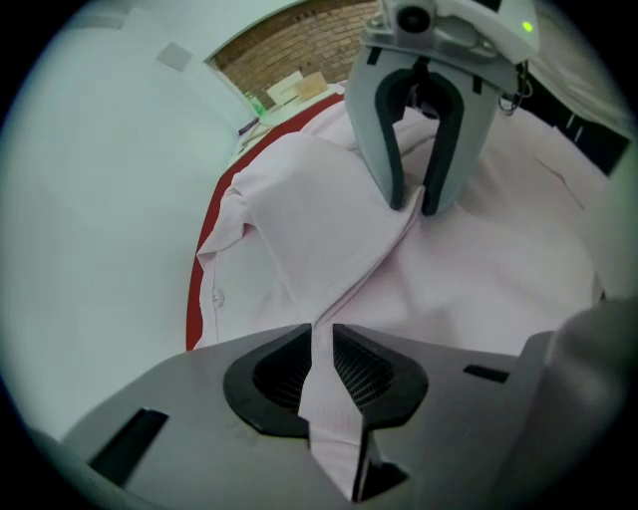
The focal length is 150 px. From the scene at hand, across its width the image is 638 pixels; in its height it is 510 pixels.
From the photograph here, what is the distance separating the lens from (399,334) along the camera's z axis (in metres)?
0.083

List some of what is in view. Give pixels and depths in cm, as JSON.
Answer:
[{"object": "shirt", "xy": [324, 374], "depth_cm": 9.3}]

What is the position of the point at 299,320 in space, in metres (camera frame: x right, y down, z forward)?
(-0.021, 0.061, 0.127)

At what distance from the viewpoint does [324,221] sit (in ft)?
0.463

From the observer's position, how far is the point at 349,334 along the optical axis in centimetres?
8.7

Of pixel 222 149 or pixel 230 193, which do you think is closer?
pixel 230 193

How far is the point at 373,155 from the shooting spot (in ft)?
0.263

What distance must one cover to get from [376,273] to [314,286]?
0.176 feet

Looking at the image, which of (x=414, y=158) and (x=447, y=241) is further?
(x=414, y=158)

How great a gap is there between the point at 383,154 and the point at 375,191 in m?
0.051

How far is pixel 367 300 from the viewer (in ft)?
0.362

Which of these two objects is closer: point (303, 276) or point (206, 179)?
point (303, 276)

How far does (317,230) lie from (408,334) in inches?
4.43

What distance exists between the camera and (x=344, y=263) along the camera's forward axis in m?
0.126

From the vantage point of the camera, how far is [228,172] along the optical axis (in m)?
0.464

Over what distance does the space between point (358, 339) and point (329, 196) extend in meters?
0.124

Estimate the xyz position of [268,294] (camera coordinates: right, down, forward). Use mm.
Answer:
(-58, 45, 152)

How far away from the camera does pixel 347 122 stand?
0.201 metres
